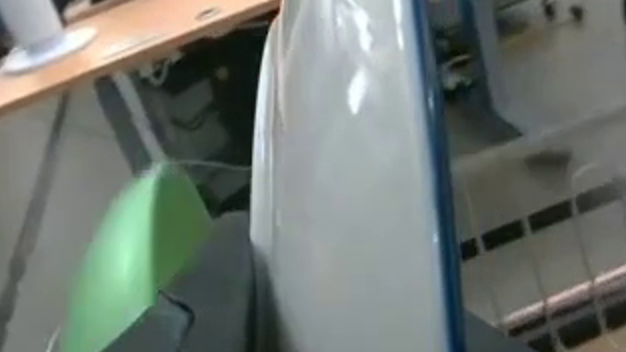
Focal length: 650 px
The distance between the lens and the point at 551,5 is 119.8 in.
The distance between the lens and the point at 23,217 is 109.2 in.
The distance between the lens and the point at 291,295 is 2.9 in.
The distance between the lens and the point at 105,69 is 62.1 in.
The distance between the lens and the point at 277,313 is 3.0 in.
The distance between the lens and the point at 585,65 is 100.5 in.
